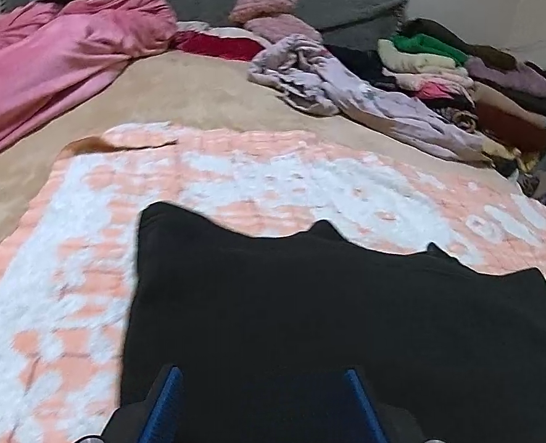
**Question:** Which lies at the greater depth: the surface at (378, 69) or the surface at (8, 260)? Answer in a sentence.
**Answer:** It would be the surface at (378, 69).

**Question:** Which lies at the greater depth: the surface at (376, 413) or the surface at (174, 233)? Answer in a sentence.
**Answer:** It would be the surface at (174, 233).

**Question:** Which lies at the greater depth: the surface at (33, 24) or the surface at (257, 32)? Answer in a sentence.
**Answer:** It would be the surface at (257, 32).

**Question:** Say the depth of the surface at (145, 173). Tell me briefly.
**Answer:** Around 42.5 centimetres.

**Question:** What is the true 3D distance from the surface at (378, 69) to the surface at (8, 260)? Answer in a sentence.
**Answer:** They're about 192.3 centimetres apart.

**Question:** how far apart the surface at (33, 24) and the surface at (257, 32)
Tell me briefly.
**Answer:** Roughly 95.8 centimetres in a straight line.

